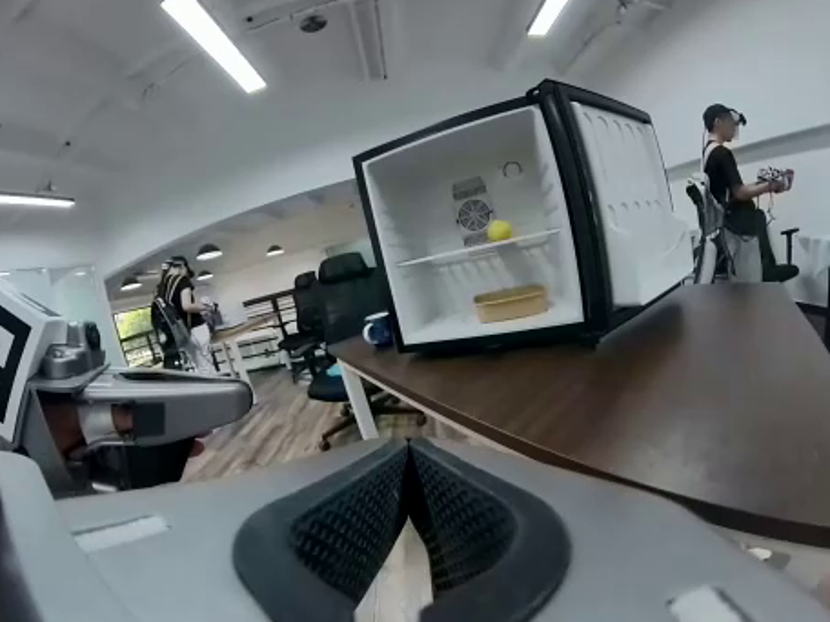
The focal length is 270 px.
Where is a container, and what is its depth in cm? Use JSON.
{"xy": [508, 304], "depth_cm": 57.9}
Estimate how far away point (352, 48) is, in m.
2.417
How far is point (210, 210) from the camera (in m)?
3.005
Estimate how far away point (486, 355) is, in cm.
58.4
